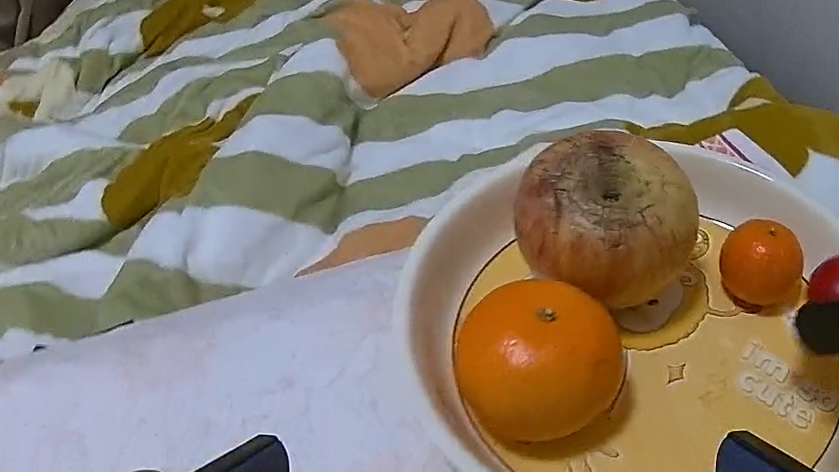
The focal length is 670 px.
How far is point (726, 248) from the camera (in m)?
0.273
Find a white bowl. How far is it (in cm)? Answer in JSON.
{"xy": [469, 228], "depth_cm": 28.6}
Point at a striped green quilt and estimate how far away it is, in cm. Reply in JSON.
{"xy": [168, 152], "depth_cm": 64.7}
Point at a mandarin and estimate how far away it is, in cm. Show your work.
Position in the image: (539, 361)
Edge pixels: (455, 378), (620, 340)
Apparent size = √((620 - 455)² + (378 - 340)²) = 169 px
Actual size ≈ 5.7 cm
Depth = focal length · actual size / apparent size = 670 · 5.7 / 169 = 22.6 cm
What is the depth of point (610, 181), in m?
0.246
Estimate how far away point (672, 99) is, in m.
0.721
